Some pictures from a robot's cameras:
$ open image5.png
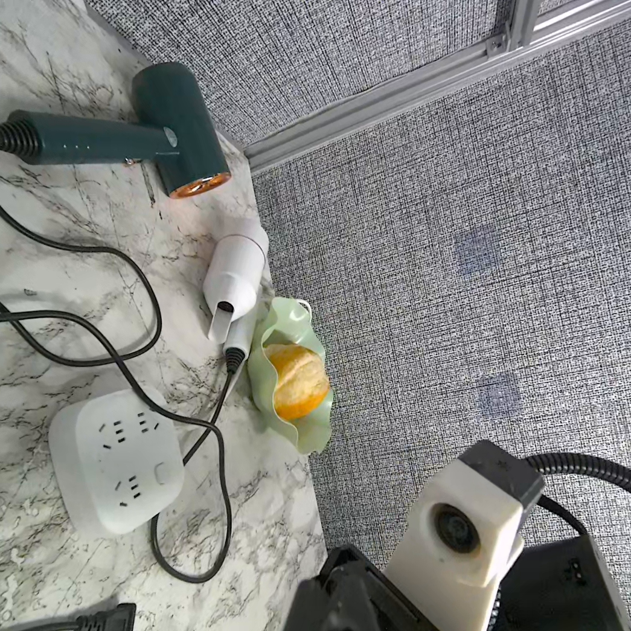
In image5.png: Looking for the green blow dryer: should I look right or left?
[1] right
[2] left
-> [2] left
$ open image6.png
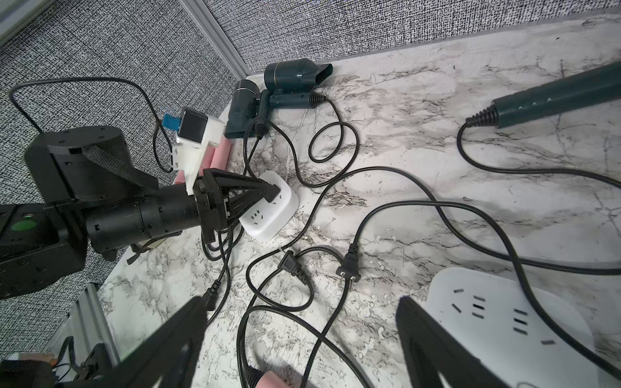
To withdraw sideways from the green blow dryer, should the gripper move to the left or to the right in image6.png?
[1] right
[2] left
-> [2] left
